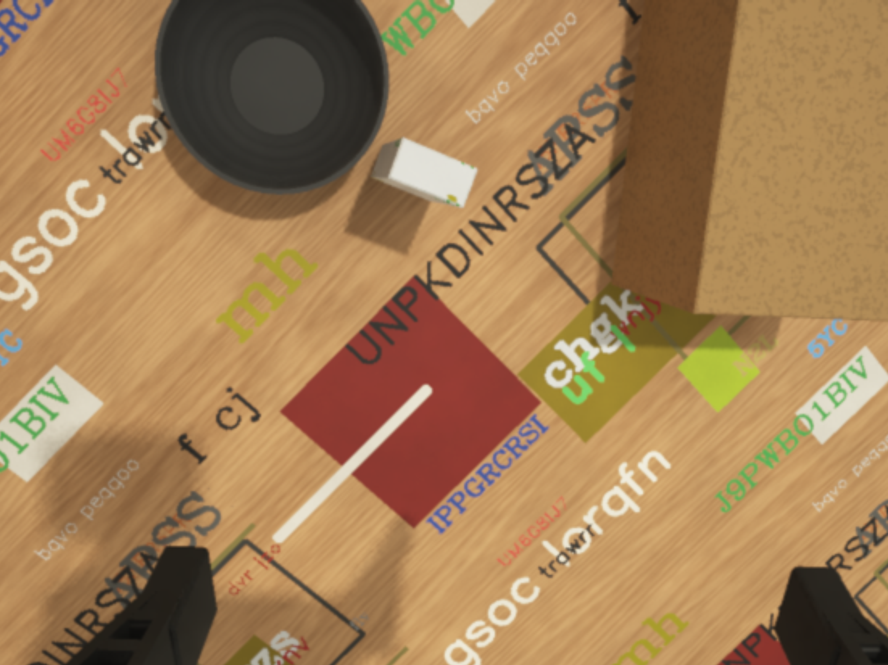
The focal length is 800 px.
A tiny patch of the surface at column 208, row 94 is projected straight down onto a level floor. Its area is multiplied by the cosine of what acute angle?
40 deg
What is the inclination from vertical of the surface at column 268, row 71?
90 deg
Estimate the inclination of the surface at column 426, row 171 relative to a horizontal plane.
0 deg
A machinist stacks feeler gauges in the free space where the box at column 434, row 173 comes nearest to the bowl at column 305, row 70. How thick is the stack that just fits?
7 mm
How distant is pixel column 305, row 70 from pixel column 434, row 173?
101 mm
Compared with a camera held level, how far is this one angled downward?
75 deg
